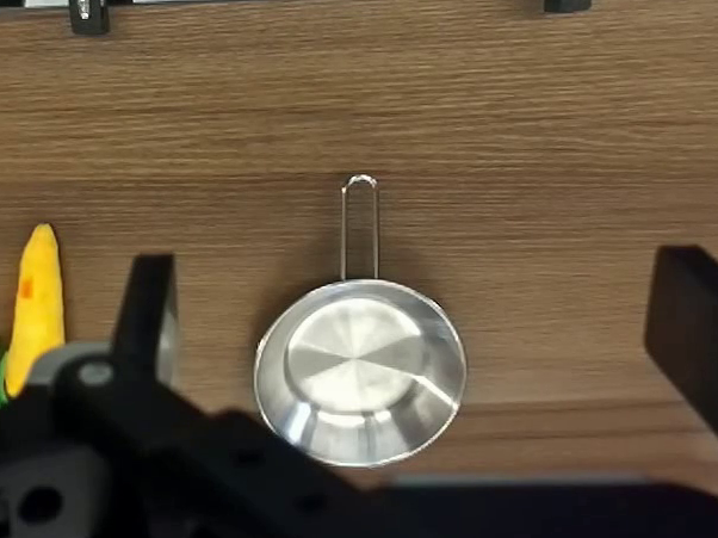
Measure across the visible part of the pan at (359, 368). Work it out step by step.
True span ≈ 12.1 cm
Edge pixels: (302, 295), (466, 381)
Apparent span = √((466 − 302)² + (381 − 295)²) = 185 px
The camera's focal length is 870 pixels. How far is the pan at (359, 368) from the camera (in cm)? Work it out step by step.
Depth = focal length × true span ÷ apparent span = 870 × 12.1 ÷ 185 = 56.9 cm
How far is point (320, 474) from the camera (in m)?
0.090
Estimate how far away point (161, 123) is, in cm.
52.7
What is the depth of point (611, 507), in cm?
9.3
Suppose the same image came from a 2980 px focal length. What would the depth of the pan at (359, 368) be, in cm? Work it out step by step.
Depth = focal length × true span ÷ apparent span = 2980 × 12.1 ÷ 185 = 194.9 cm
